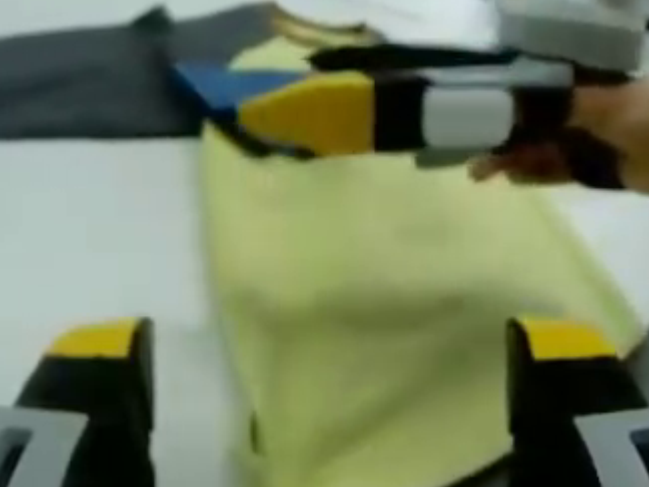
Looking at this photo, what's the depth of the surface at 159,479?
0.138 m.

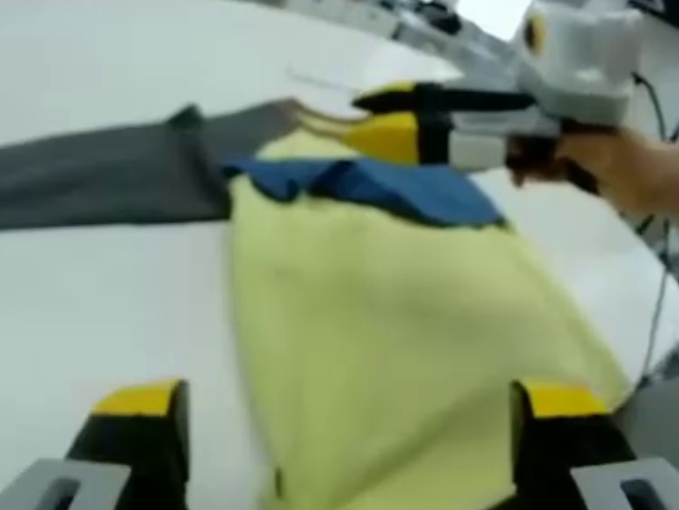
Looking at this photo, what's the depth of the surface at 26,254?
0.176 m.

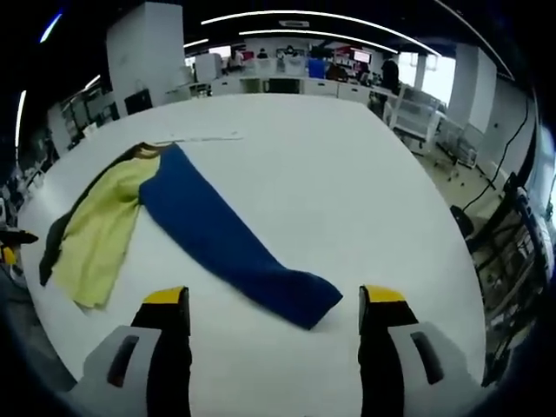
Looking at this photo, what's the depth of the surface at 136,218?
0.230 m.

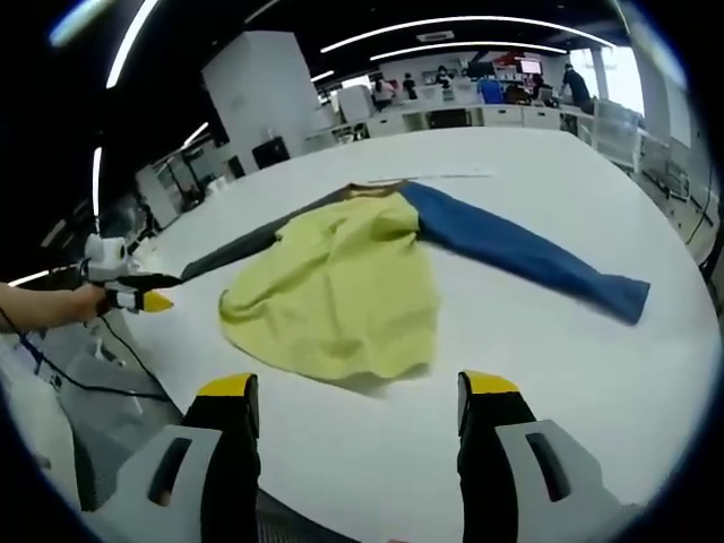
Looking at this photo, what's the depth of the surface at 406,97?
4.547 m.

